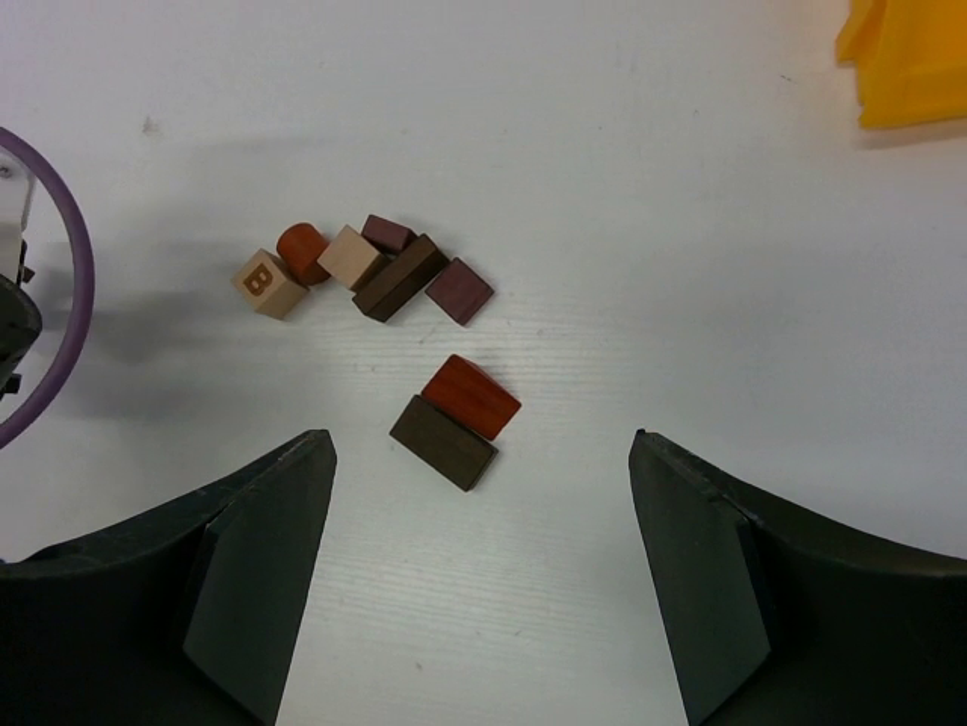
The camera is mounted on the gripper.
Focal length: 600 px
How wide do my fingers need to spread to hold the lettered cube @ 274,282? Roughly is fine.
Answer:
0.04 m
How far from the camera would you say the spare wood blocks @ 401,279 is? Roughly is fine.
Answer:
0.35 m
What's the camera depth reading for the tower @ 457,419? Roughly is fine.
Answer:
0.35 m
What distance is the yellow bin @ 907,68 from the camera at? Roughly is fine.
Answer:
0.29 m
